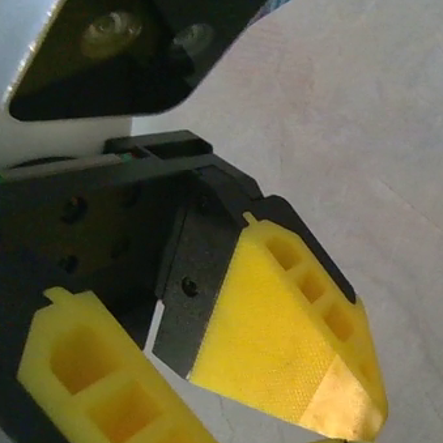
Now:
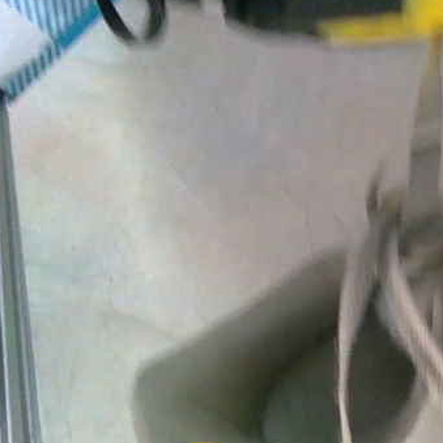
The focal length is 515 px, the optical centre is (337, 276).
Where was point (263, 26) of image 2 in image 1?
moved
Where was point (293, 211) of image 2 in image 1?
[219, 426]
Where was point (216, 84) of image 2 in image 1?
hidden
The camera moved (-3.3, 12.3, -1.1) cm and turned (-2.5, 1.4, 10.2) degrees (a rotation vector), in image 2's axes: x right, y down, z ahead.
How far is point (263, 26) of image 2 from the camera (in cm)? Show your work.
In image 1: it moved, so can't triangulate
Estimated depth ≈ 14.4 cm
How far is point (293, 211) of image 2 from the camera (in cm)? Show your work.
In image 1: (219, 426)
Lens distortion: small
Without the rotation = (219, 426) rotated by (2.5, -1.4, -10.2) degrees = (234, 422)
Shift in y = 422 - 211 = 211 px
Pixels from centre = 422 - 276 = 146 px
Depth = (focal length · move down - pixels from centre · move ahead) / shift = (515 · 12.3 - 146 · (-1.1)) / 211 = (6334.5 - (-160.6)) / 211 = 6495.1 / 211 = 30.8 cm
